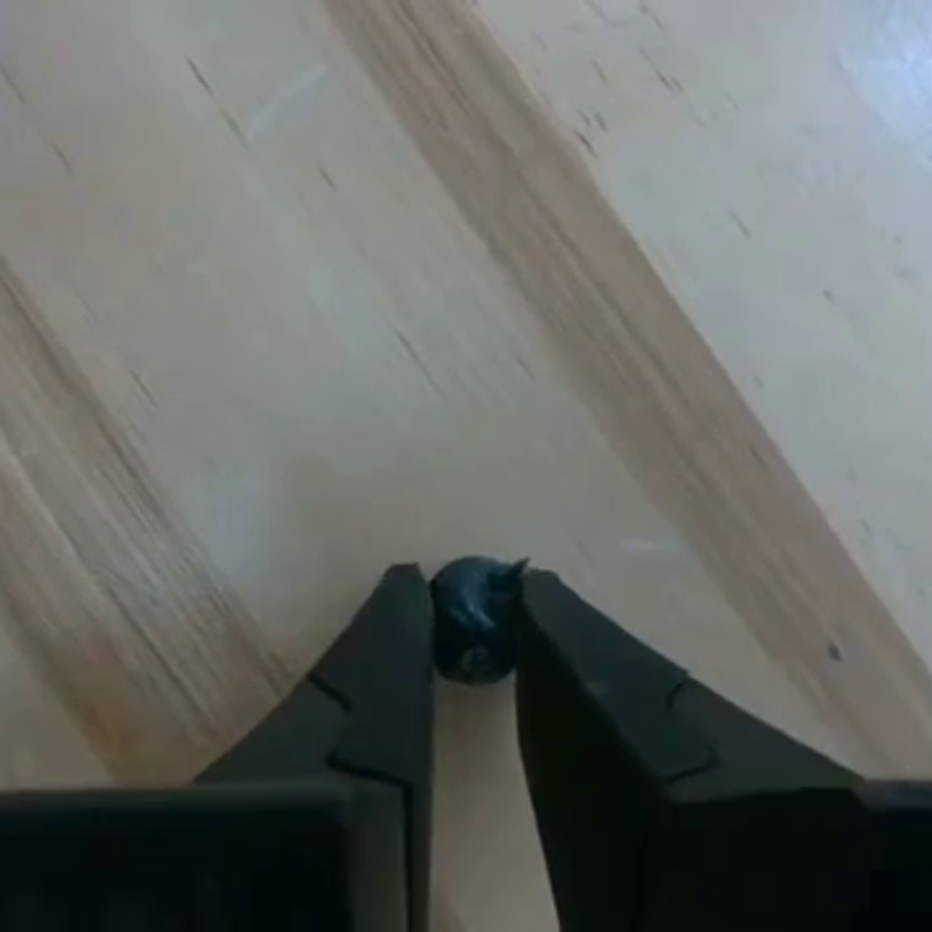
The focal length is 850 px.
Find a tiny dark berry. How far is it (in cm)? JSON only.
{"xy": [472, 617], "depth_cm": 10.4}
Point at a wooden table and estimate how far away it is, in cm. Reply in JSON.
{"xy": [55, 311], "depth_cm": 10.8}
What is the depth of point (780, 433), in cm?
11.6
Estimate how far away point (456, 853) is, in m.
0.11
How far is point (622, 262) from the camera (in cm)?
11.6
